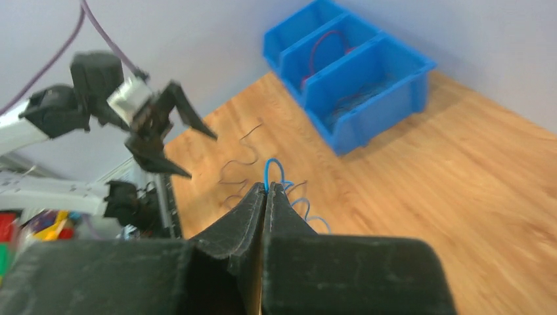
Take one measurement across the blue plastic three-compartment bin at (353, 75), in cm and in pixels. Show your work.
True span ≈ 23.8 cm
Edge pixels: (300, 104), (391, 36)
Span in pixels = √((391 − 300)² + (104 − 36)²) = 114 px
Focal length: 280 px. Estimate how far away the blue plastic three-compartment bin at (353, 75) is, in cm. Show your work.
Distance from the camera = focal length × true span / span in pixels = 280 × 23.8 / 114 = 58.5 cm
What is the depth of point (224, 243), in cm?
7.1
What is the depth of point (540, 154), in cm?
46.0
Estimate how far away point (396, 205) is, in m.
0.511
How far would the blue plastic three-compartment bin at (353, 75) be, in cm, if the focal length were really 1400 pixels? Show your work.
Distance from the camera = focal length × true span / span in pixels = 1400 × 23.8 / 114 = 292.3 cm
